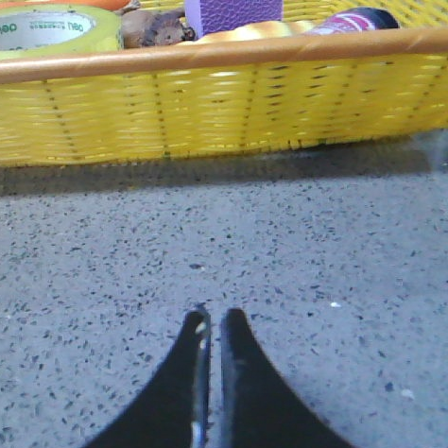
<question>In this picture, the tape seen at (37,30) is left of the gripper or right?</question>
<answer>Left</answer>
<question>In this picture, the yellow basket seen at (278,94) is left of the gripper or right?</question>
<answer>Right</answer>
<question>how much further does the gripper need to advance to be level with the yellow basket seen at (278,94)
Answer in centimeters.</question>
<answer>About 11.1cm</answer>
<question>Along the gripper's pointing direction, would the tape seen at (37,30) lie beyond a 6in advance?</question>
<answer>Yes</answer>
